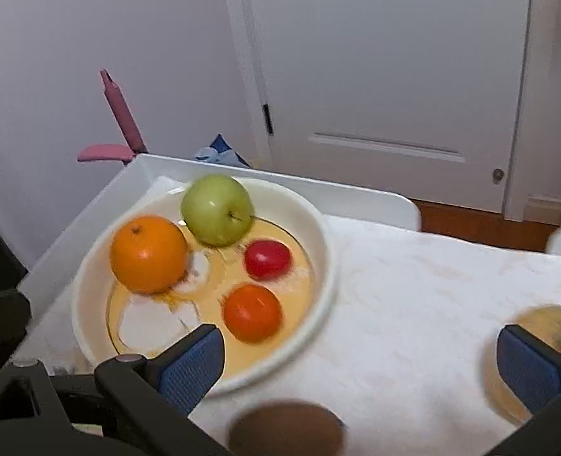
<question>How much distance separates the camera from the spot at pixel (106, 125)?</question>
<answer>About 101.5 centimetres from the camera.</answer>
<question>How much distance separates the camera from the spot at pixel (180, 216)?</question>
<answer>About 38.4 centimetres from the camera.</answer>
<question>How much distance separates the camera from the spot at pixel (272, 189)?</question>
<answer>About 39.3 centimetres from the camera.</answer>
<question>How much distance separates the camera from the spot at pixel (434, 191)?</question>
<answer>About 144.5 centimetres from the camera.</answer>
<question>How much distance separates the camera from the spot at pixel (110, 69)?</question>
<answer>About 98.2 centimetres from the camera.</answer>
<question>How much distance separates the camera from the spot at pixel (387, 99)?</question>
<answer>About 129.4 centimetres from the camera.</answer>
